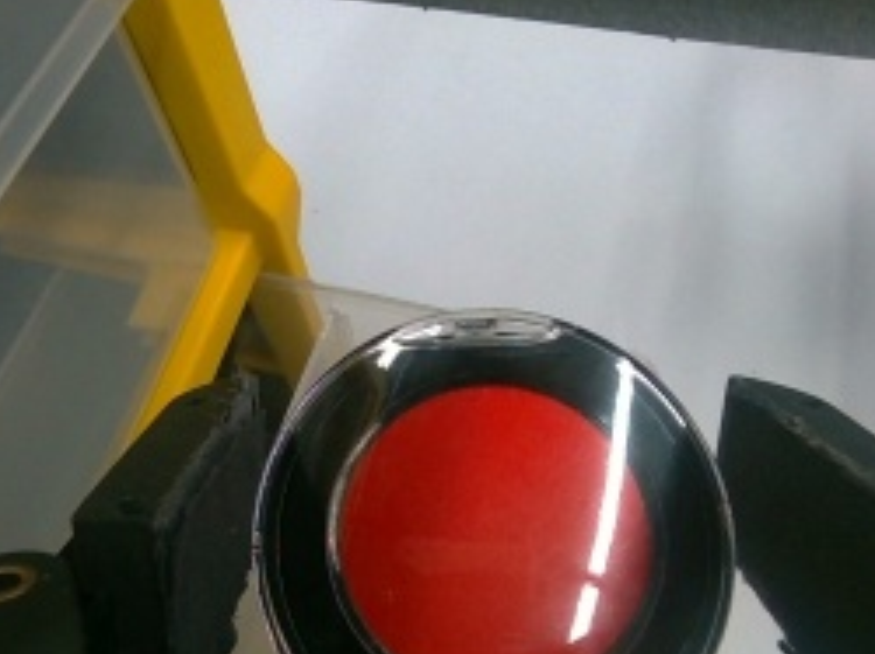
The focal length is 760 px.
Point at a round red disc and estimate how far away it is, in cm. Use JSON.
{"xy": [491, 536], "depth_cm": 8.1}
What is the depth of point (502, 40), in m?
0.37
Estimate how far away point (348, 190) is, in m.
0.34
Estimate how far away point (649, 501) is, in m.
0.08
